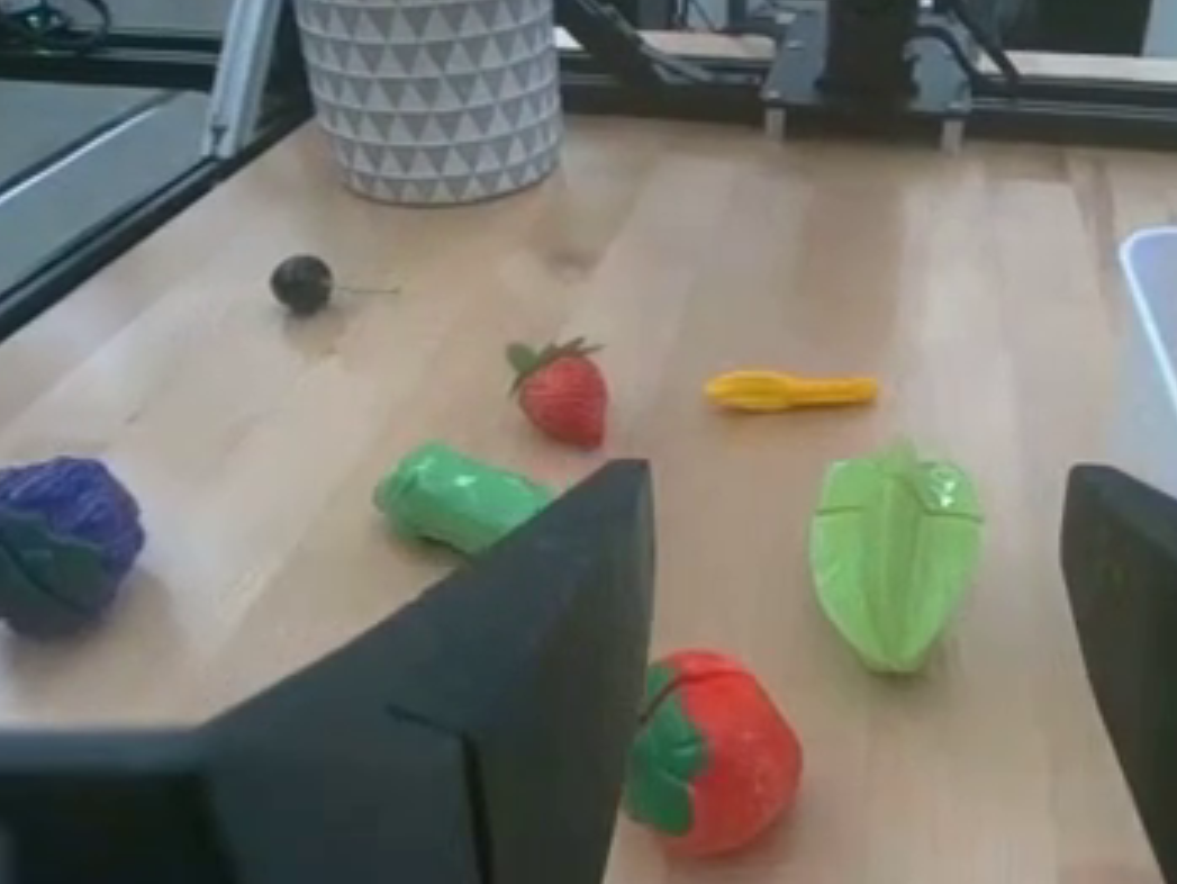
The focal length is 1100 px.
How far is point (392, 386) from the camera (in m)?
0.437
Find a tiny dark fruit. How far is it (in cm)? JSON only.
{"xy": [301, 281], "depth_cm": 47.5}
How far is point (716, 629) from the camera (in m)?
0.331
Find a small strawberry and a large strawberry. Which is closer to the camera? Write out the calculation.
Small strawberry: pixel (558, 386), depth ≈ 39.6 cm
Large strawberry: pixel (713, 757), depth ≈ 24.8 cm
Depths: 24.8 < 39.6
Closer to the camera: large strawberry
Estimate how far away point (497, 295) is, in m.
0.500
